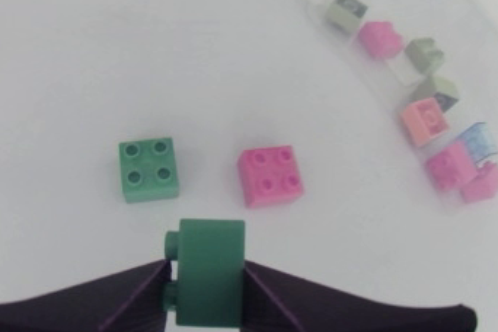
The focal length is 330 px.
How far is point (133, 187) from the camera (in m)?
0.18
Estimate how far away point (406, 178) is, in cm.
22.4
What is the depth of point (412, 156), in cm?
23.2
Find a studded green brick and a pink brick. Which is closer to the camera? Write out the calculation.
Studded green brick: pixel (439, 89), depth ≈ 21.1 cm
Pink brick: pixel (270, 176), depth ≈ 18.9 cm
Compare the depths: 18.9 < 21.1
Closer: pink brick
